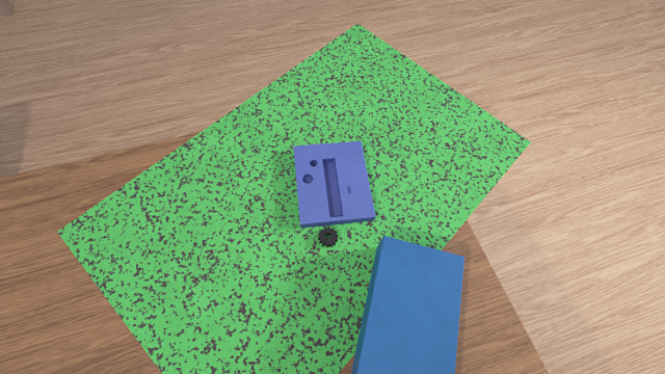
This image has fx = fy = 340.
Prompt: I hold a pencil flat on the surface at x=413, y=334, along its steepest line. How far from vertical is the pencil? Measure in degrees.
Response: 90°

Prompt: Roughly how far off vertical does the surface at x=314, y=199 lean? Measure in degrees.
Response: 90°

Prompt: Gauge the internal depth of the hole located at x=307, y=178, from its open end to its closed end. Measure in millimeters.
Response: 10 millimetres

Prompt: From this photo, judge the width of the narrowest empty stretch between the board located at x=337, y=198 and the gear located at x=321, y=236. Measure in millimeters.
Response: 5 millimetres

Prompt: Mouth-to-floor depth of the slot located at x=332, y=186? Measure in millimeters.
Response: 13 millimetres

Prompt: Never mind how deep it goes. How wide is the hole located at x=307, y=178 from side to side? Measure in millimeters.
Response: 17 millimetres

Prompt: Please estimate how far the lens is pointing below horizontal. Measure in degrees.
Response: 64°

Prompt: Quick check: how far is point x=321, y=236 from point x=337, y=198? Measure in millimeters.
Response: 69 millimetres

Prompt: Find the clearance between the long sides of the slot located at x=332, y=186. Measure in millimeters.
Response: 21 millimetres

